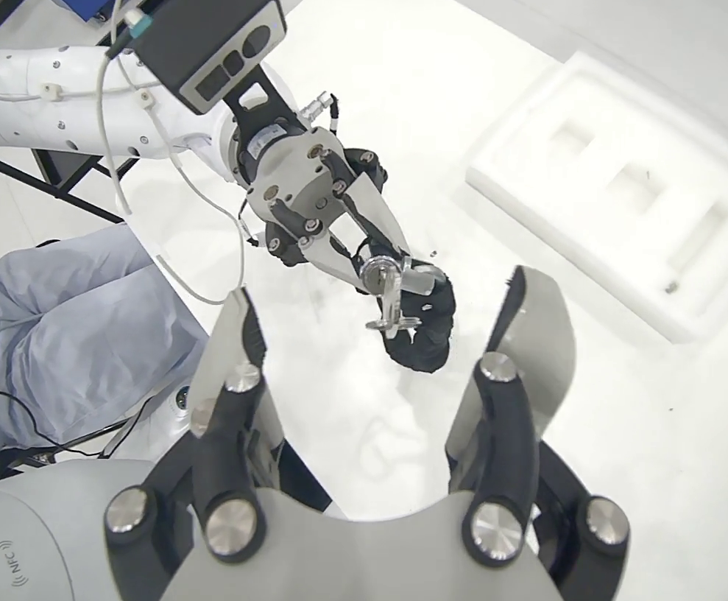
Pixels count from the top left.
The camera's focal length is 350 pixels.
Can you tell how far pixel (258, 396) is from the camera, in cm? Approximately 8.8 centimeters.
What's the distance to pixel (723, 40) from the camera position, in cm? Approximately 94.1 centimeters.
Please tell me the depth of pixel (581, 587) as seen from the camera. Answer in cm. Approximately 6.0 centimeters.
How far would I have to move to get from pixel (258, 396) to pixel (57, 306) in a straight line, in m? Approximately 0.772 meters.
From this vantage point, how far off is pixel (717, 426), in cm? Approximately 33.2 centimeters.
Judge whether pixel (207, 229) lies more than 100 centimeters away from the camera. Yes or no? No.
